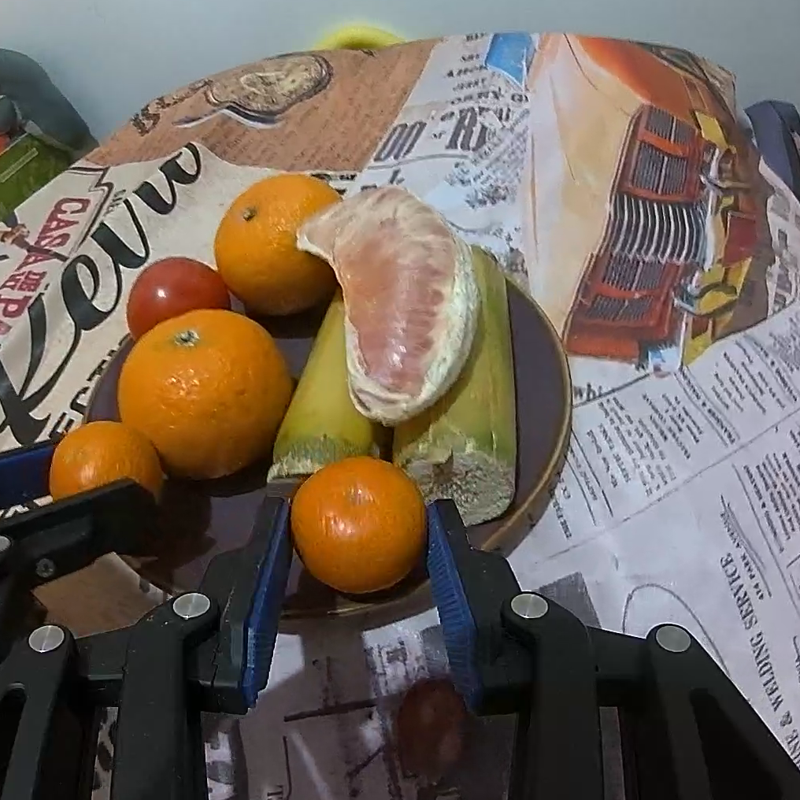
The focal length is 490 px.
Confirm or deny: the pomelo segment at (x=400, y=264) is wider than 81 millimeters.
No

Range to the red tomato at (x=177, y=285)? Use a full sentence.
In camera coordinates, the red tomato at (x=177, y=285) has a depth of 19.2 centimeters.

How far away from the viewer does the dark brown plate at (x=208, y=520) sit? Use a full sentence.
Seen from the camera, the dark brown plate at (x=208, y=520) lies at a depth of 16.2 centimeters.

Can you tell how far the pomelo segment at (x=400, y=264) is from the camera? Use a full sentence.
The pomelo segment at (x=400, y=264) has a depth from the camera of 14.1 centimeters.

